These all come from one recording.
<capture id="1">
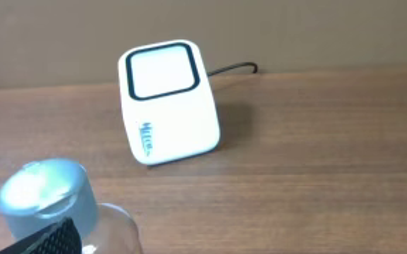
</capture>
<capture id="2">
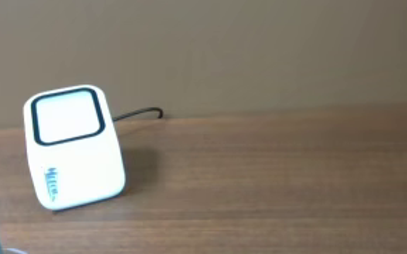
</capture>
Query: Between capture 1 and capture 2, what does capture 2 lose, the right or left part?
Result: Left
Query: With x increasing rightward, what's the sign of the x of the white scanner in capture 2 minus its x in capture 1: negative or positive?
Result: Negative
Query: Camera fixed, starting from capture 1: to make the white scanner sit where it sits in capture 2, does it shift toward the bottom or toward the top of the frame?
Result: Toward the bottom
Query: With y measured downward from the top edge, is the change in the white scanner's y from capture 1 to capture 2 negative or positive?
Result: Positive
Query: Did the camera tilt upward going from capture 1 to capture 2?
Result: Yes
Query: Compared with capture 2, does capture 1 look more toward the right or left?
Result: Left
